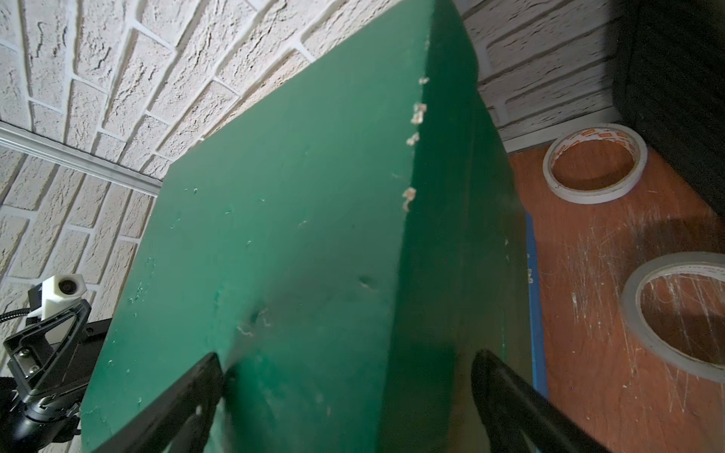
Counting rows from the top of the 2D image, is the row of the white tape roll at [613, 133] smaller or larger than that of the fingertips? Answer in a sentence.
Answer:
The row number is smaller for the white tape roll at [613, 133].
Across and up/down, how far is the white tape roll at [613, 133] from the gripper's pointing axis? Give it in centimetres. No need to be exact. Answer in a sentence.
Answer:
The in-plane displacement from the gripper axis to the white tape roll at [613, 133] amounts to 31 centimetres to the right and 4 centimetres up.
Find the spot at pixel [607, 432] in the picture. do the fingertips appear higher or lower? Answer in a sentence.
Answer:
In the picture, the fingertips appear higher than the spot at pixel [607, 432].
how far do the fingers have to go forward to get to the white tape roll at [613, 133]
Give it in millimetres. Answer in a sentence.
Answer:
The white tape roll at [613, 133] lies ahead of the gripper tips, along the gripper axis, by 257 millimetres.
